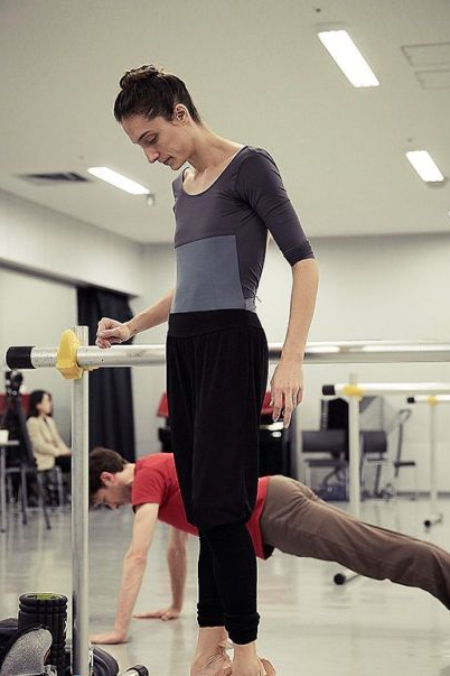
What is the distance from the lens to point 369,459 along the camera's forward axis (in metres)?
11.3

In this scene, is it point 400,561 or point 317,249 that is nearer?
point 400,561

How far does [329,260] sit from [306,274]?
1039 centimetres

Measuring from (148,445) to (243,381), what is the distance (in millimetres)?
10829

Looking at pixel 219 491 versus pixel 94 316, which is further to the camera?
pixel 94 316

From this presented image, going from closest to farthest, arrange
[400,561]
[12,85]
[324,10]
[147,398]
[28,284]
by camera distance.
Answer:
[400,561]
[324,10]
[12,85]
[28,284]
[147,398]

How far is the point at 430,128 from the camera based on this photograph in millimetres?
7464

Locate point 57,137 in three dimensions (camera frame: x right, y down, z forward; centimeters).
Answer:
(-118, -141, 780)

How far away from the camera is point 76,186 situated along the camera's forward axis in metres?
9.59

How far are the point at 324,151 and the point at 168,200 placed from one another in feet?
7.87

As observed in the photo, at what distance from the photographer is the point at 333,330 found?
40.1 ft

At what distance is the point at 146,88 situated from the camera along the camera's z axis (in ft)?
6.95

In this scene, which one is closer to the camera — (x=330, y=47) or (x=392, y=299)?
(x=330, y=47)

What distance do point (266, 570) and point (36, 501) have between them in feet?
17.1

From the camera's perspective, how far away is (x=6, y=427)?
28.1 ft

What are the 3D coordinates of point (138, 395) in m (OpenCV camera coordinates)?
(-1.01, 0.67, 12.83)

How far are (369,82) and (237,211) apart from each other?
4.50m

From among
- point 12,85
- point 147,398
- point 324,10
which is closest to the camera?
point 324,10

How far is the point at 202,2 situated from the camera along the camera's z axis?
515cm

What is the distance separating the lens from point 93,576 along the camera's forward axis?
521 centimetres

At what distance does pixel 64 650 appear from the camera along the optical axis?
8.15ft

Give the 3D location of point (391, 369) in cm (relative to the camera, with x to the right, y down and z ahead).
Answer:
(181, 34, 1192)

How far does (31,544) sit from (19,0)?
325cm
